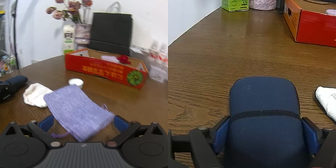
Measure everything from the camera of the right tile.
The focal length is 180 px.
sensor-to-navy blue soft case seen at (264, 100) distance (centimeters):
14.5
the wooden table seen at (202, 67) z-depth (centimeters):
25.3
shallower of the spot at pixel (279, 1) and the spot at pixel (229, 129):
spot at pixel (229, 129)
